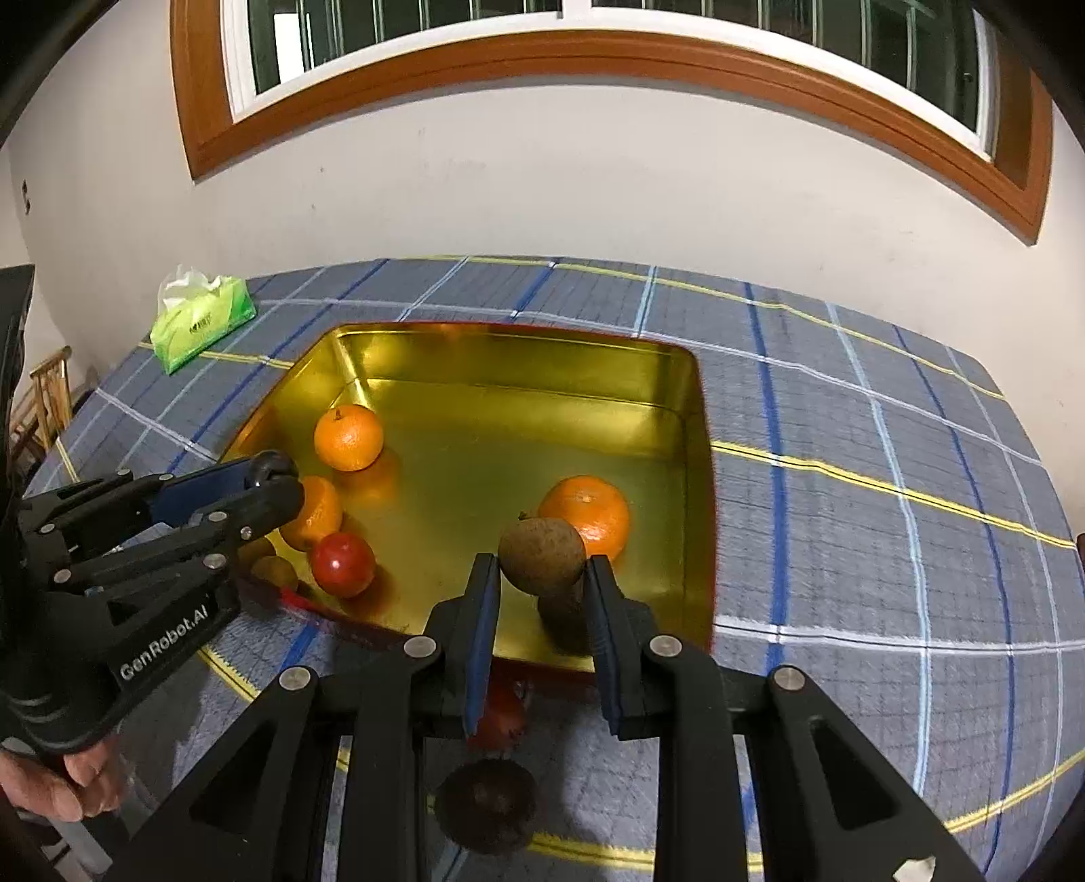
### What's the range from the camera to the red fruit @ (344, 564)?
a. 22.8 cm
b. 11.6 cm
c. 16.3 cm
c.

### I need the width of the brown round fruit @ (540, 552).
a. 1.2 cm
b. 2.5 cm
b.

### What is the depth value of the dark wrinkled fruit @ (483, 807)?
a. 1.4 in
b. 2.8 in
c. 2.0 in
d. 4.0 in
d.

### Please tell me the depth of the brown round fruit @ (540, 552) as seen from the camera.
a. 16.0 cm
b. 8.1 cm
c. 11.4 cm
c.

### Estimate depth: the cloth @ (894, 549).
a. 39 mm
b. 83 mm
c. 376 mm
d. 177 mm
d.

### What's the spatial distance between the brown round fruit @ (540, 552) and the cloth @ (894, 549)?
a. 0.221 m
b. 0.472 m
a.

